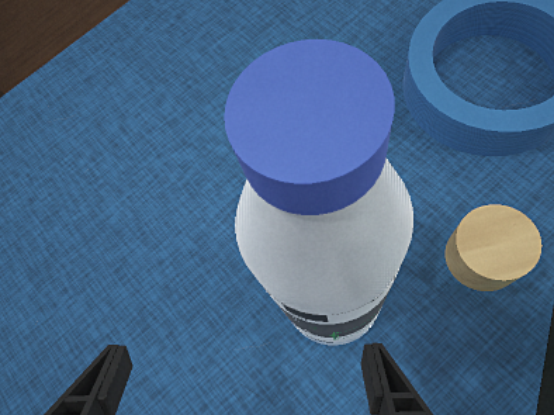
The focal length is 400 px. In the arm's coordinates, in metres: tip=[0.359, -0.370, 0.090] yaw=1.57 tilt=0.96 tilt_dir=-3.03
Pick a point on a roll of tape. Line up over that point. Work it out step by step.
Roll of tape: pixel (516, 23)
Where the gripper would land, going straight down: (290, 368)
Offset right in the picture ≈ 0.142 m
Offset up in the picture ≈ 0.203 m
Picture right, in the arm's axes = (cos(yaw), sin(yaw)) = (cos(1.57), sin(1.57)) = (0.001, 1.000)
Picture up, in the arm's axes = (-sin(yaw), cos(yaw)) = (-1.000, 0.001)
Move = offset right × picture right + offset up × picture up = 0.142 × (0.001, 1.000) + 0.203 × (-1.000, 0.001) = (-0.203, 0.142) m
Goal = tip + move = (0.359, -0.370) + (-0.203, 0.142) = (0.156, -0.228) m
Length of the move = √((-0.203)² + 0.142²) = 0.248 m
Lined up already (within 0.02 m)? 0.248 ≥ 0.02, so no
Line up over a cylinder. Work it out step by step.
Cylinder: pixel (492, 248)
Where the gripper would land, going straight down: (290, 368)
Offset right in the picture ≈ 0.102 m
Offset up in the picture ≈ 0.055 m
Picture right, in the arm's axes = (cos(yaw), sin(yaw)) = (cos(1.57), sin(1.57)) = (0.001, 1.000)
Picture up, in the arm's axes = (-sin(yaw), cos(yaw)) = (-1.000, 0.001)
Move = offset right × picture right + offset up × picture up = 0.102 × (0.001, 1.000) + 0.055 × (-1.000, 0.001) = (-0.055, 0.102) m
Goal = tip + move = (0.359, -0.370) + (-0.055, 0.102) = (0.304, -0.268) m
Length of the move = √((-0.055)² + 0.102²) = 0.116 m
Lined up already (within 0.02 m)? 0.116 ≥ 0.02, so no
